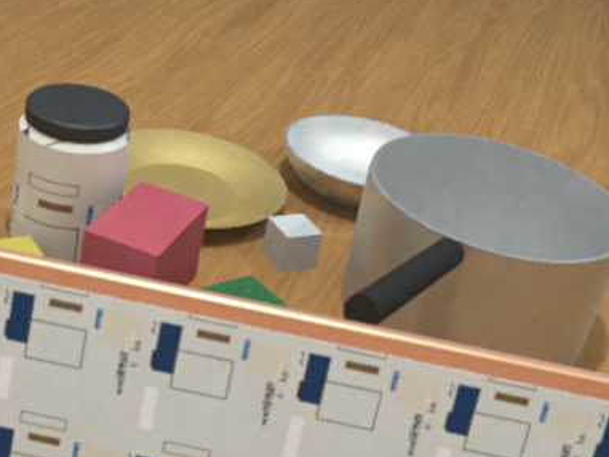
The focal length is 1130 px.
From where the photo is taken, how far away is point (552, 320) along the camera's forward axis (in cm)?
81.7

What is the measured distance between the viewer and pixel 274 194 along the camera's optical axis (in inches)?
39.58

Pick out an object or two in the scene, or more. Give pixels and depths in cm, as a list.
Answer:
- plate (206, 174): 104.1 cm
- cube (291, 242): 91.4 cm
- jar (67, 165): 81.8 cm
- block (147, 235): 80.0 cm

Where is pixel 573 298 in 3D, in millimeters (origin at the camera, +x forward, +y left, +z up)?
(814, -189, -49)

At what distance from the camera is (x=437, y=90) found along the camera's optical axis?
4.477ft

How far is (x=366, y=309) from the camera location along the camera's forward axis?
2.100ft

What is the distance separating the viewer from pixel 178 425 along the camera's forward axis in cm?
48.3

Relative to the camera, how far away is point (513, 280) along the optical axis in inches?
31.13

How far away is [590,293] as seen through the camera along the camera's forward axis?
824 mm

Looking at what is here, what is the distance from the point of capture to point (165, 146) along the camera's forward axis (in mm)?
1056
